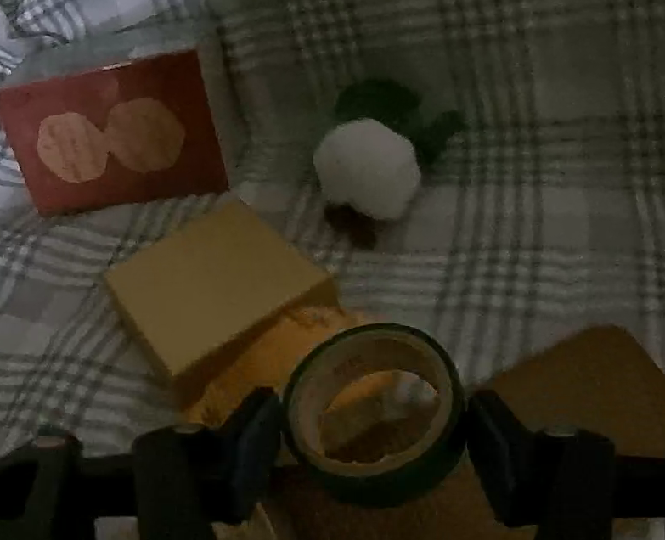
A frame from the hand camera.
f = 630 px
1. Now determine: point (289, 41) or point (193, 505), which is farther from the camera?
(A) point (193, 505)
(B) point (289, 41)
(B) point (289, 41)
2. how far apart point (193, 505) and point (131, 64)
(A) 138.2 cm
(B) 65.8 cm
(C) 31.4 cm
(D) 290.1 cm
(C) 31.4 cm
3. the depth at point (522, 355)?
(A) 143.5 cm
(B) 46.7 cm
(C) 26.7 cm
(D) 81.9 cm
(C) 26.7 cm
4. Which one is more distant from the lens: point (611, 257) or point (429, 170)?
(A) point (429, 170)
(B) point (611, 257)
(A) point (429, 170)
